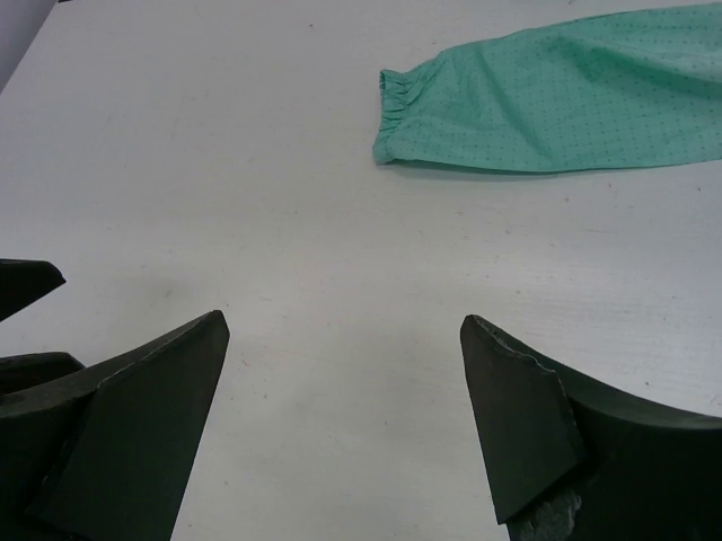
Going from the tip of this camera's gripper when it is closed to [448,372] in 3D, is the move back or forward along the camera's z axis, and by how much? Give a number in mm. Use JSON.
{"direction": "forward", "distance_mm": 147}

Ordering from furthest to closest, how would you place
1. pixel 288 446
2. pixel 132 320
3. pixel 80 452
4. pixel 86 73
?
pixel 86 73 > pixel 132 320 > pixel 288 446 > pixel 80 452

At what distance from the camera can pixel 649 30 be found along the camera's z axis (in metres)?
0.321

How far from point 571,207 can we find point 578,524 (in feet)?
0.919

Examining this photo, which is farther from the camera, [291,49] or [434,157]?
[291,49]

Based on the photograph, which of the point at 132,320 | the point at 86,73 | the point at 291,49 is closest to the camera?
the point at 132,320

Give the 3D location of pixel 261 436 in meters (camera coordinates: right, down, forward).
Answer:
(-0.073, 0.116, 0.321)

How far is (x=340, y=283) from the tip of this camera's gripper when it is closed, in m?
0.201

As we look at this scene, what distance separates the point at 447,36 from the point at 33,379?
420mm

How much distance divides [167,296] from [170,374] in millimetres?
322

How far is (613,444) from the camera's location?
61mm

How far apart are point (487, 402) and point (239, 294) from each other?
0.955ft

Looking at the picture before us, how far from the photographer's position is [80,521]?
0.075 meters

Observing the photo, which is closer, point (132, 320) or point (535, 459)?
point (535, 459)

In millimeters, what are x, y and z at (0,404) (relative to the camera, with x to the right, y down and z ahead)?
(-60, 21, 73)

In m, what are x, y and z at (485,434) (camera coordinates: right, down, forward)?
(0.035, 0.044, 0.123)

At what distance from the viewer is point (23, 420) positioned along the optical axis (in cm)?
6.1

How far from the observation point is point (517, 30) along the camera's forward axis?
39.1 centimetres

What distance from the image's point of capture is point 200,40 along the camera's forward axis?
0.547 metres

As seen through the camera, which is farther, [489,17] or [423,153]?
[489,17]

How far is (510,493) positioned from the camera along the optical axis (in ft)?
0.337

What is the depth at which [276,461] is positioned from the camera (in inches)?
12.20

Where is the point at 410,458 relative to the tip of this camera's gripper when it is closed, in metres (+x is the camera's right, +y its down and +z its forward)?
(0.038, 0.100, 0.134)

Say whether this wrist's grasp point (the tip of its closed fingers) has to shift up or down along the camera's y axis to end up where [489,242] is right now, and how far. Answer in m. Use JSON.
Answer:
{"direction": "up", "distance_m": 0.042}

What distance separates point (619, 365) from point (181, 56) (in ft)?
1.892

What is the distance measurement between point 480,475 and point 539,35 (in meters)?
0.342

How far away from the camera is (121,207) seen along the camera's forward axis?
0.470 m
